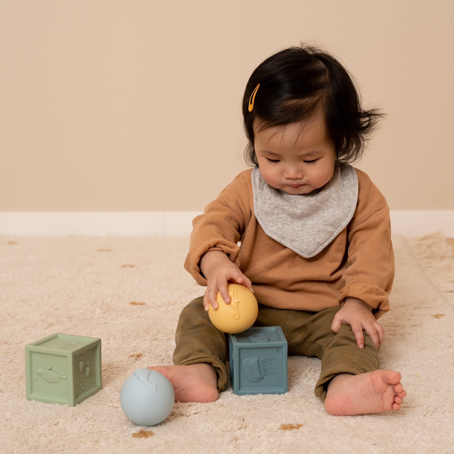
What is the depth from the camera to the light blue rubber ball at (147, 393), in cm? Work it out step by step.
Edge pixels: (146, 368), (146, 426)
Physical size across the view: about 7.3 cm
Size in pixels = 426 - 368 = 58 px
Focal length: about 490 px
Depth = focal length * physical size / size in pixels = 490 * 7.3 / 58 = 61.7 cm
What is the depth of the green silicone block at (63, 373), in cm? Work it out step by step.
Edge pixels: (25, 368), (101, 368)
Physical size across the view: about 10.8 cm
Size in pixels = 101 - 25 = 76 px
Depth = focal length * physical size / size in pixels = 490 * 10.8 / 76 = 69.6 cm
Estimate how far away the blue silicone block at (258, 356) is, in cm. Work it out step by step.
Edge pixels: (257, 326), (257, 394)
Physical size across the view: about 10.0 cm
Size in pixels = 394 - 326 = 68 px
Depth = focal length * physical size / size in pixels = 490 * 10.0 / 68 = 72.1 cm
